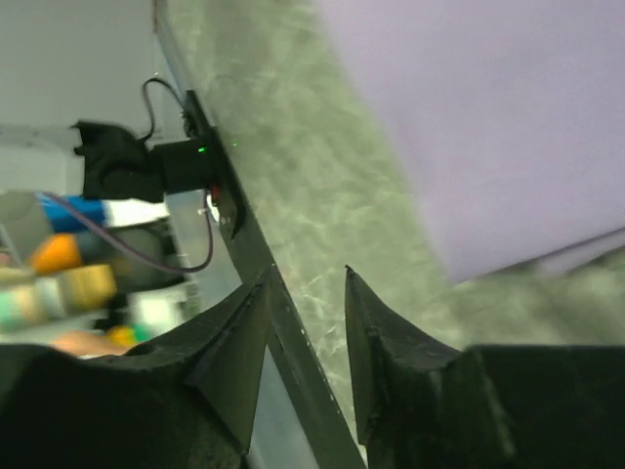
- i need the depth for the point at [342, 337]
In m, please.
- About 0.301 metres.
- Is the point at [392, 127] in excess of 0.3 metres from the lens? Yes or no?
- No.
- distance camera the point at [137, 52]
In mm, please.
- Around 632 millimetres.
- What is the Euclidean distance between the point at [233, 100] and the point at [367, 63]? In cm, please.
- Approximately 22.1 centimetres.
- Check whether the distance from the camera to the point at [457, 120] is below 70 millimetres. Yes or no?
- No.
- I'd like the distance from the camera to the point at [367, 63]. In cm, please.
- About 20.2 centimetres from the camera.
